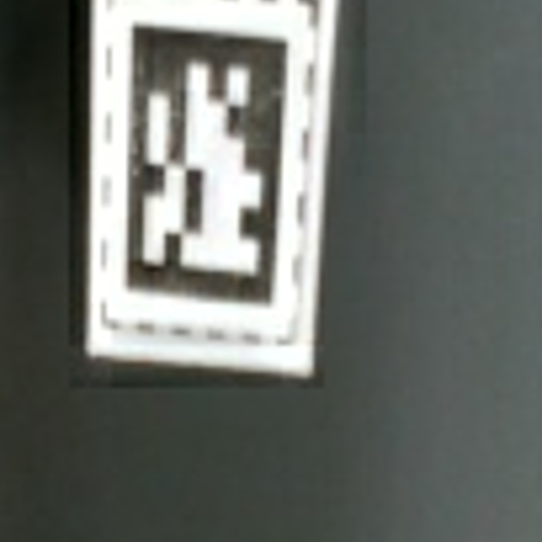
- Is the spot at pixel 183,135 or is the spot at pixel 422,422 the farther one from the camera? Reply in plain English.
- The spot at pixel 422,422, I'd say.
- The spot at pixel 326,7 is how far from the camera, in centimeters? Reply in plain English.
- Roughly 11.0 centimeters from the viewpoint.
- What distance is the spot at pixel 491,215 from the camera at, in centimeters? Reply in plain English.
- It's about 14.9 centimeters away.
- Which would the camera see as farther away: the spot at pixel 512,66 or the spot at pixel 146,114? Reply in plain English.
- The spot at pixel 512,66 is the farther one.
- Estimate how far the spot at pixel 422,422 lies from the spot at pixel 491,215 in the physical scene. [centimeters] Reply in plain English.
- I get 2.3 centimeters.
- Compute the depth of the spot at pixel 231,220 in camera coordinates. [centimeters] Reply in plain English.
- 11.2 centimeters or so.
